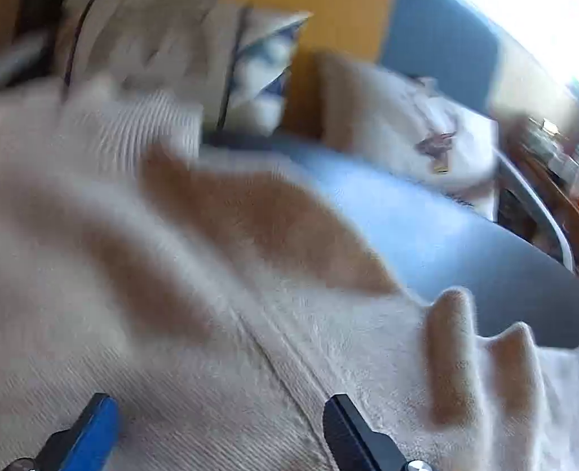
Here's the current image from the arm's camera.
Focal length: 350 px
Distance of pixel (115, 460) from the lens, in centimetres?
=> 8.2 centimetres
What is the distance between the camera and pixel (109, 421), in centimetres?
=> 8.3 centimetres
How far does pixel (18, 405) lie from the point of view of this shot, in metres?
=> 0.078 metres
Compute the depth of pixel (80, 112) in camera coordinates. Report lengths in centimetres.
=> 21.8 centimetres
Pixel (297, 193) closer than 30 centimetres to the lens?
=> Yes
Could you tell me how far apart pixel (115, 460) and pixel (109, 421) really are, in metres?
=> 0.015 metres
